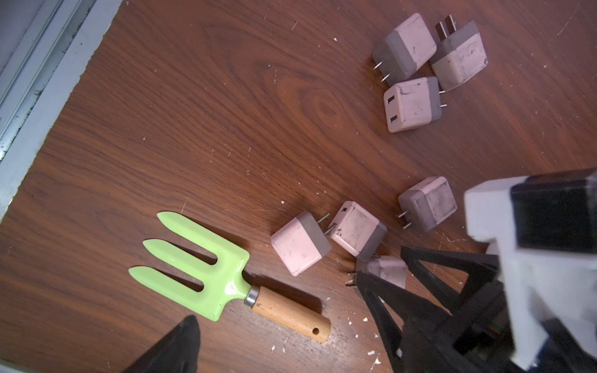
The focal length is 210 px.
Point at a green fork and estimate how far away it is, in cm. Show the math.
Location: (227, 286)
Edge pixels: (144, 240), (328, 336)
Size in the image = sqrt((328 - 144)^2 + (336 - 240)^2) = 208 px
True size ≈ 19.1 cm
Depth = focal length * true size / size in the image = 210 * 19.1 / 208 = 19.3 cm
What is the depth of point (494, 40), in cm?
25.6
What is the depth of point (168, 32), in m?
0.185
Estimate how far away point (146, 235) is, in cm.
18.9
